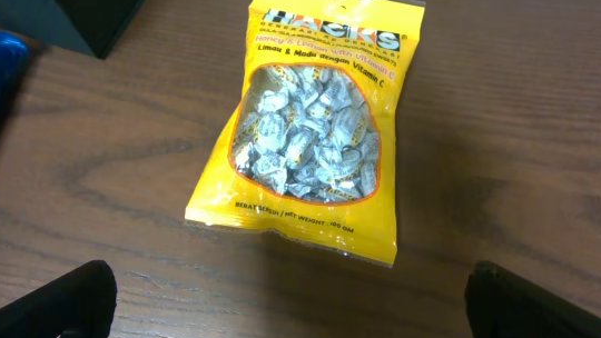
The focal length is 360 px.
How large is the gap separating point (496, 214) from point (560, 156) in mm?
61

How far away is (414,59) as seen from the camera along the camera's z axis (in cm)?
24.8

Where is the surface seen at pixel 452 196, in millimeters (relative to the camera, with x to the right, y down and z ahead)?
(89, 16, 216)

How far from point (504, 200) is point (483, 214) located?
0.66 inches

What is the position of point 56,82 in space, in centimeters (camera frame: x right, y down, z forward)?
(-15.8, -5.6, 22.5)

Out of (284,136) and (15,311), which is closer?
(15,311)

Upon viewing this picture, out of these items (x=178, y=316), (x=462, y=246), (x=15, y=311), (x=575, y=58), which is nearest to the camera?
(x=15, y=311)

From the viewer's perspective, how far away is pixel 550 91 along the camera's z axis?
0.245 metres

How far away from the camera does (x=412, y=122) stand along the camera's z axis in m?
0.231

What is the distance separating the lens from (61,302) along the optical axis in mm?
73

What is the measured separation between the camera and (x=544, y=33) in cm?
26.2

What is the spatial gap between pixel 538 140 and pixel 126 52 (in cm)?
27.5

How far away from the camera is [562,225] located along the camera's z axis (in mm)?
214

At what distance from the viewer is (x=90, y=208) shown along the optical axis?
0.199 m

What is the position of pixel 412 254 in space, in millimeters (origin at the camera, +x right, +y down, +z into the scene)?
(62, 47, 203)

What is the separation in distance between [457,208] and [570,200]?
2.75 inches

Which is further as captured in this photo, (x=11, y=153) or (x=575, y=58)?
(x=575, y=58)

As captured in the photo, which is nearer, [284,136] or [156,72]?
[284,136]

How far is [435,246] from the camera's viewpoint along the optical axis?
8.08 inches

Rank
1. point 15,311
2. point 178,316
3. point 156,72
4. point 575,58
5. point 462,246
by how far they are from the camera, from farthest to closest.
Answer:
point 575,58
point 156,72
point 462,246
point 178,316
point 15,311

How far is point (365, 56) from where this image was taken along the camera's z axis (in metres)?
0.210

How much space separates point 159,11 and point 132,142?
0.102m

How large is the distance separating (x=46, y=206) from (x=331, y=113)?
16.7 centimetres
